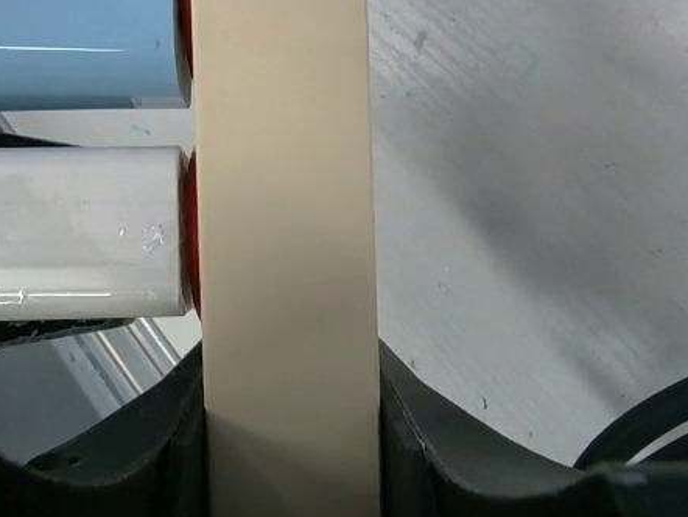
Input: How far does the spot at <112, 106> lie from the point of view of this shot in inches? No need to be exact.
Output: 4 inches
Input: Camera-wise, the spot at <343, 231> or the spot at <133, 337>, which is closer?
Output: The spot at <343, 231>
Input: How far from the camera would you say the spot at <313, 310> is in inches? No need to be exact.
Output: 4 inches
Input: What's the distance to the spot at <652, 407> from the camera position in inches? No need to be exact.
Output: 8 inches
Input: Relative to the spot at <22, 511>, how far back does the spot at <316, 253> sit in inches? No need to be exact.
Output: 2 inches
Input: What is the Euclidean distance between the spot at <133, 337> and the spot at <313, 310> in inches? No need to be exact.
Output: 11 inches
